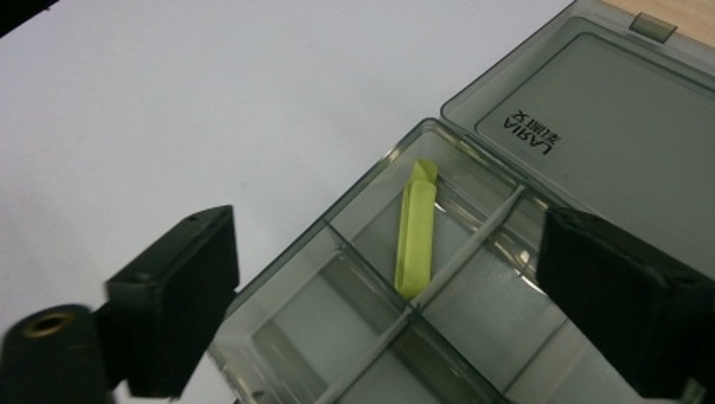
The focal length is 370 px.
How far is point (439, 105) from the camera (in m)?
0.210
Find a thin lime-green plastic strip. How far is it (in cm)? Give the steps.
Location: (413, 270)
Edge pixels: (410, 297), (423, 160)
Apparent span = √((423 - 410)² + (297 - 160)²) = 138 px
Physical span ≈ 6.6 cm
Distance from the camera = focal length · physical span / apparent span = 370 · 6.6 / 138 = 17.7 cm
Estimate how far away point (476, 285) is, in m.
0.166
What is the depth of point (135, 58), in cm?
26.2
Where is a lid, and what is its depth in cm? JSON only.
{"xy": [589, 108], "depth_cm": 18.3}
